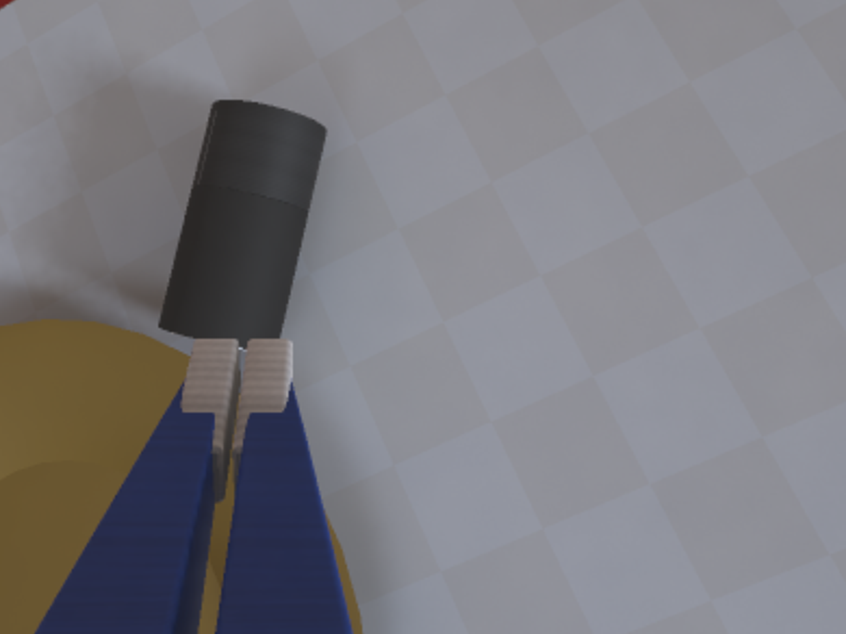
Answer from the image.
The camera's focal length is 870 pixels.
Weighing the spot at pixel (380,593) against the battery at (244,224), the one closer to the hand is the battery at (244,224).
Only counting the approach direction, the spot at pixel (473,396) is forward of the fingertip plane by 5 cm.
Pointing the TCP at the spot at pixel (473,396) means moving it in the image down.
